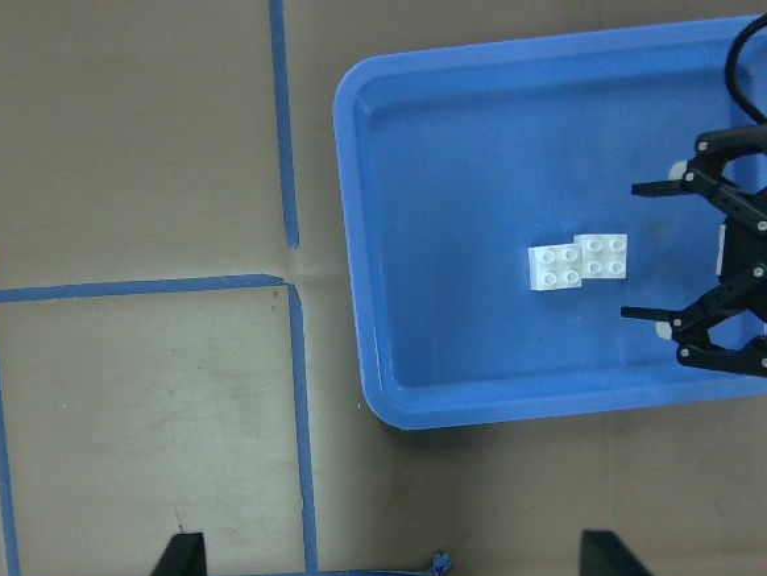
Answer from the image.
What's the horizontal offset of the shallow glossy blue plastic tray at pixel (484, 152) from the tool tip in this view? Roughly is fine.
Centering the tool tip on the shallow glossy blue plastic tray at pixel (484, 152) calls for a sideways translation of 3 in right.

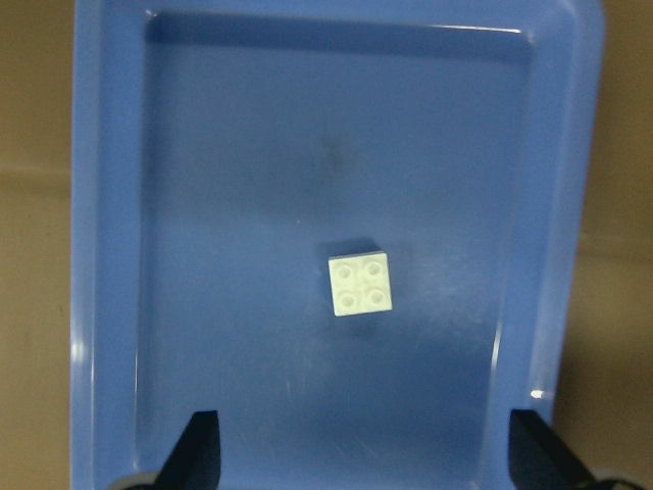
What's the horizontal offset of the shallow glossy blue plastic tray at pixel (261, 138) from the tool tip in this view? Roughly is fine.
Centering the tool tip on the shallow glossy blue plastic tray at pixel (261, 138) calls for a sideways translation of 2 in left.

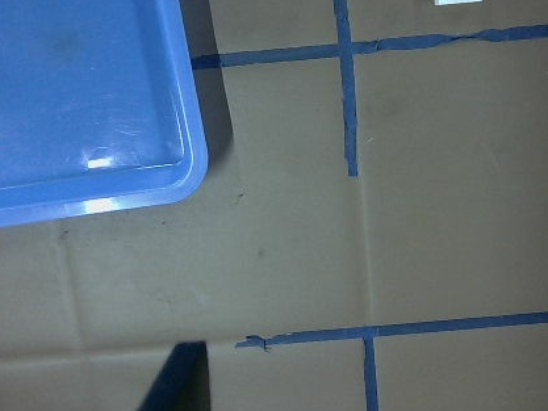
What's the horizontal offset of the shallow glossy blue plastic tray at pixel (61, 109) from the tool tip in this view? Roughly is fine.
Centering the tool tip on the shallow glossy blue plastic tray at pixel (61, 109) calls for a sideways translation of 9 in left.

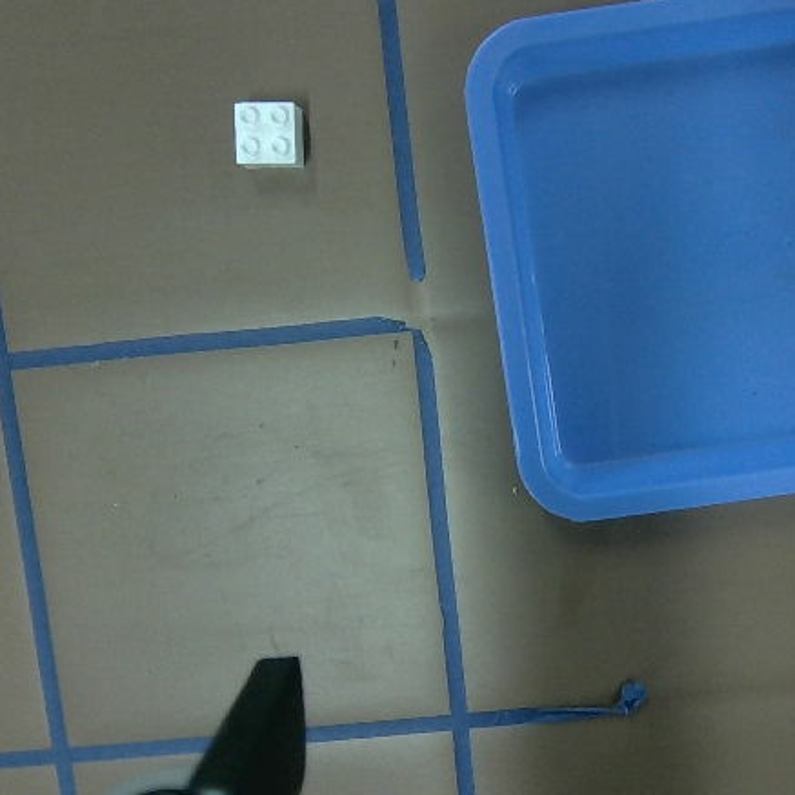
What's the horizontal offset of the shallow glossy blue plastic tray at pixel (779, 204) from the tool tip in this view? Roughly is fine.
Centering the tool tip on the shallow glossy blue plastic tray at pixel (779, 204) calls for a sideways translation of 6 in right.

